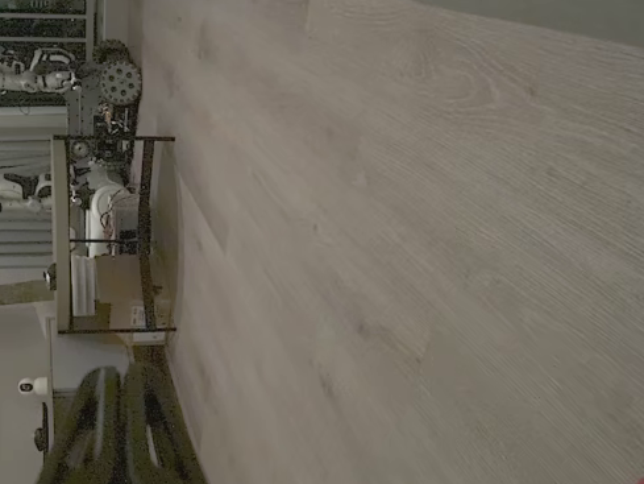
Input: Estimate the distance between the camera and pixel (95,103).
Options: 5.22 m | 8.58 m | 3.17 m | 1.93 m
Output: 3.17 m
Input: Where along the depth axis is pixel (607,99), counting from the camera?
Options: 0.32 m | 0.67 m
Output: 0.67 m
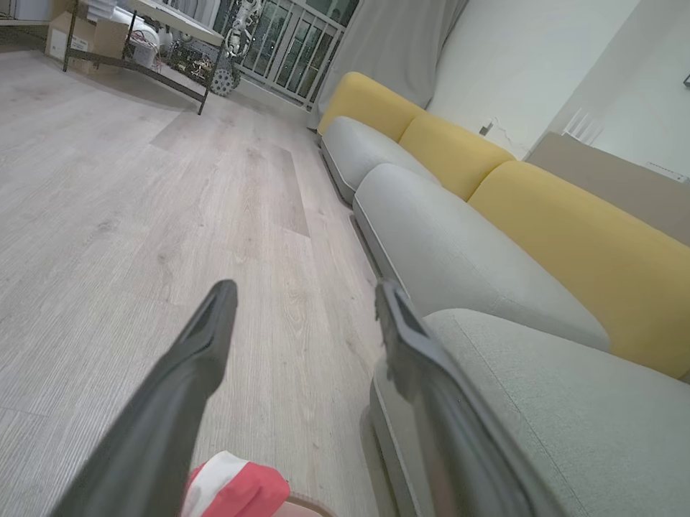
Input: Estimate the distance between the camera and the long sofa at (462,244).
Options: 1.13 m | 0.59 m | 2.19 m
Output: 1.13 m
Input: Where along the depth axis is pixel (213,156), counting from the camera?
Options: 0.46 m | 0.87 m | 3.11 m | 1.65 m
Output: 1.65 m
